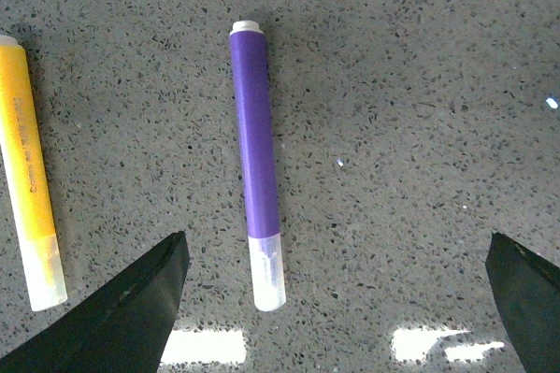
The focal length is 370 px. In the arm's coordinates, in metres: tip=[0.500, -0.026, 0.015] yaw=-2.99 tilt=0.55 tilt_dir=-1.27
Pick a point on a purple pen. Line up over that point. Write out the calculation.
Purple pen: at (248, 42)
Where the gripper would land: (330, 218)
Error right in the picture ≈ -0.038 m
Error up in the picture ≈ 0.078 m
Picture right, in the arm's axes = (cos(yaw), sin(yaw)) = (cos(-2.99), sin(-2.99)) = (-0.989, -0.151)
Picture up, in the arm's axes = (-sin(yaw), cos(yaw)) = (0.151, -0.989)
Move = error right × picture right + error up × picture up = -0.038 × (-0.989, -0.151) + 0.078 × (0.151, -0.989) = (0.049, -0.071) m
Goal = tip + move = (0.500, -0.026) + (0.049, -0.071) = (0.549, -0.097) m
Distance to move = √(0.049² + (-0.071)²) = 0.086 m
Lined up before moving (within 0.02 m)? 0.086 ≥ 0.02, so no
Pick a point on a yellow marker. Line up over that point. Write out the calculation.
Yellow marker: at (20, 136)
Where the gripper would land: (330, 218)
Error right in the picture ≈ -0.145 m
Error up in the picture ≈ 0.036 m
Picture right, in the arm's axes = (cos(yaw), sin(yaw)) = (cos(-2.99), sin(-2.99)) = (-0.989, -0.151)
Picture up, in the arm's axes = (-sin(yaw), cos(yaw)) = (0.151, -0.989)
Move = error right × picture right + error up × picture up = -0.145 × (-0.989, -0.151) + 0.036 × (0.151, -0.989) = (0.149, -0.014) m
Goal = tip + move = (0.500, -0.026) + (0.149, -0.014) = (0.649, -0.040) m
Distance to move = √(0.149² + (-0.014)²) = 0.150 m
Lined up before moving (within 0.02 m)? 0.150 ≥ 0.02, so no
